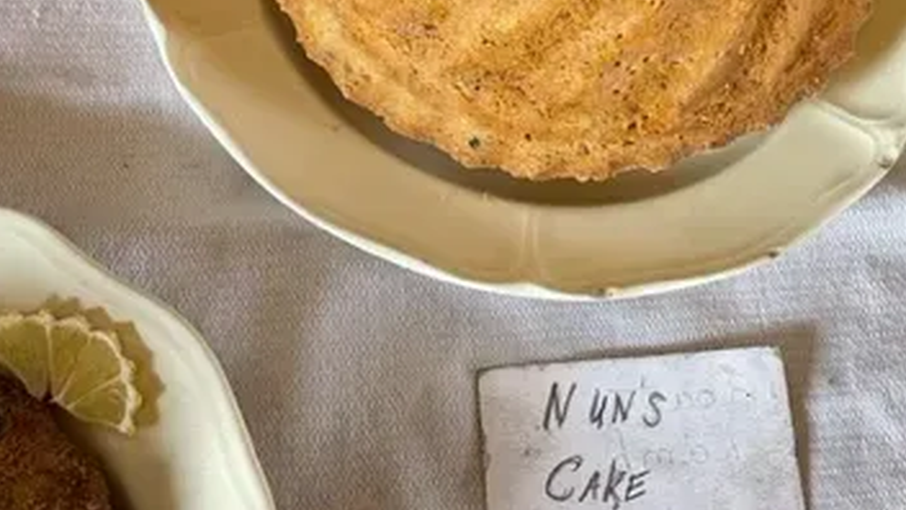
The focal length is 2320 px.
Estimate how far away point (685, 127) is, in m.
0.74
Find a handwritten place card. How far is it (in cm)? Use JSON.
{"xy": [639, 449], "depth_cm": 75.6}
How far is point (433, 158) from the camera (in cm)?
76.0
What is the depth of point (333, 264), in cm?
77.8
